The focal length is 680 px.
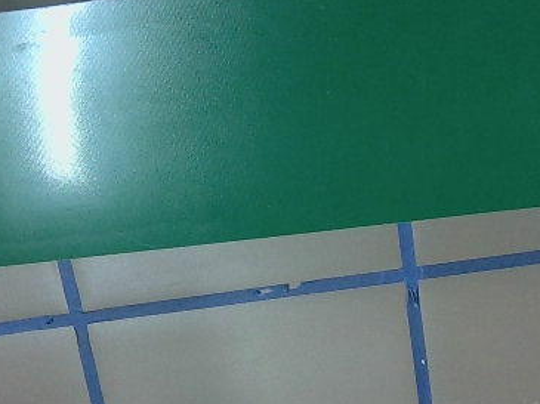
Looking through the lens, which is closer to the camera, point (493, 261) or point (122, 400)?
point (493, 261)

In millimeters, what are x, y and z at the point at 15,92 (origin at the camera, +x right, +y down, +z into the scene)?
(-148, -64, 417)

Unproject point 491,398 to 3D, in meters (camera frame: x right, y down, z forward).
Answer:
(0.164, 0.146, 0.496)

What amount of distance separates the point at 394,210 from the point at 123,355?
0.245 meters

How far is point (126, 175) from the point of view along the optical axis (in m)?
0.418

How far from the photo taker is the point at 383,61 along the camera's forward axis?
0.383 m

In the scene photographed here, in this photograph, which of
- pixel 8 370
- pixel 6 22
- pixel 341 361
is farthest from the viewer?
pixel 8 370

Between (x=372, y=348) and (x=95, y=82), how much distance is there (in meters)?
0.265

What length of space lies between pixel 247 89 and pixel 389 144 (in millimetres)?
88

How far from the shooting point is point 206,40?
1.297 ft

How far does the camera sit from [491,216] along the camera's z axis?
18.27 inches

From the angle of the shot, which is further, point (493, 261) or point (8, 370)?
point (8, 370)

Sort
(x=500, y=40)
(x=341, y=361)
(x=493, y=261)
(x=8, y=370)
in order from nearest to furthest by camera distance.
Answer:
(x=500, y=40)
(x=493, y=261)
(x=341, y=361)
(x=8, y=370)

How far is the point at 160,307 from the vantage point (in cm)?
51.2

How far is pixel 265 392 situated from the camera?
0.518m

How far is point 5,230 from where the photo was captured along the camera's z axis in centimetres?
43.5

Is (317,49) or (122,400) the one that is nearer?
(317,49)

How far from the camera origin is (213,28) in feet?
1.290

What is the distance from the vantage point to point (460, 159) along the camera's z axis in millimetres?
388

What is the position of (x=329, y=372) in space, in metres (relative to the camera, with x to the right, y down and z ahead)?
(0.044, 0.126, 0.507)

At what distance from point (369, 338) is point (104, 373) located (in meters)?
0.199

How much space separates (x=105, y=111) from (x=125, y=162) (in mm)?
31

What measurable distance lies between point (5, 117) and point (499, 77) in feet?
0.950
